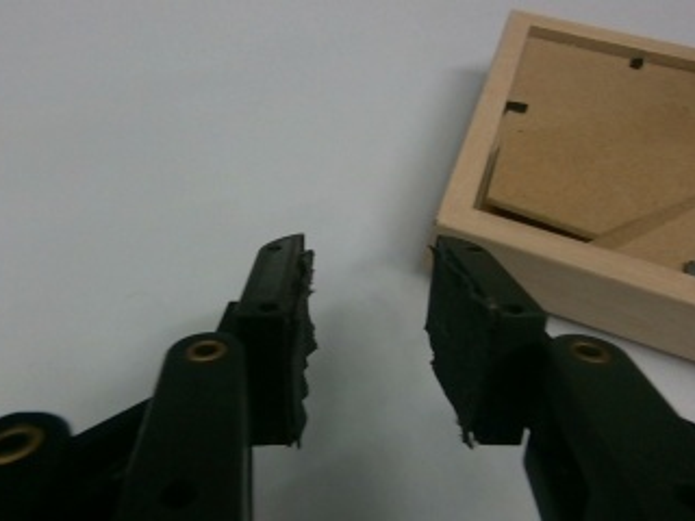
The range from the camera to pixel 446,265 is 95 millimetres.
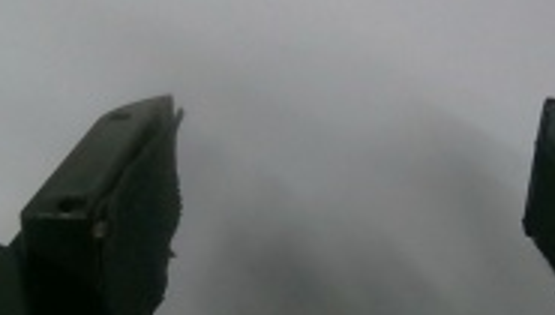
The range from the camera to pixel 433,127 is 138 millimetres.
